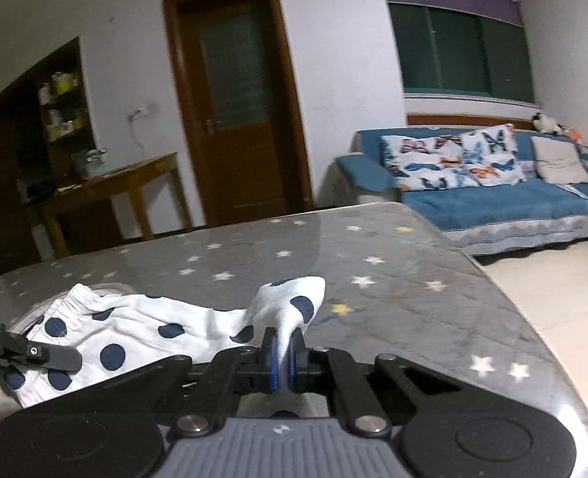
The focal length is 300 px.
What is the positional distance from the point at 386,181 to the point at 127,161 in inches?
78.46

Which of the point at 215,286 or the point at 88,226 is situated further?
the point at 88,226

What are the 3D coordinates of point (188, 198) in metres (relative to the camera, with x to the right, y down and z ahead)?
(-0.841, -0.335, 2.317)

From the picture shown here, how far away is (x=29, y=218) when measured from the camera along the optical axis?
2.758 metres

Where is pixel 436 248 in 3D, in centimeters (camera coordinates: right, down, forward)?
(21.6, 1.1, 42.4)

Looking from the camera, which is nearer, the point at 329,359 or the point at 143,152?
the point at 329,359

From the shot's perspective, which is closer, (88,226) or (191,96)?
(191,96)

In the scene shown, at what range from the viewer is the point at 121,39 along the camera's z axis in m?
1.746

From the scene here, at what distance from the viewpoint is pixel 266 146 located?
2.399 metres

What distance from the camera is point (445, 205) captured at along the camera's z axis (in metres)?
1.502

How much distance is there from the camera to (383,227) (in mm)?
517

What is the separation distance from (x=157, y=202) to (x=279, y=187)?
1.031 m

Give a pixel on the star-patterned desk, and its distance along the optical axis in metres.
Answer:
[404,273], 0.377 metres

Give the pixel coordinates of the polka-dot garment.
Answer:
(127, 330)

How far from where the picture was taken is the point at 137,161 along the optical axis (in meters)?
2.174

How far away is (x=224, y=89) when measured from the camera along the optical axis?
2.223 m

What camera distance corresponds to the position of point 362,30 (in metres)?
1.823

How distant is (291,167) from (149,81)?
4.442 ft

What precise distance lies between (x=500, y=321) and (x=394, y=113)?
2183mm
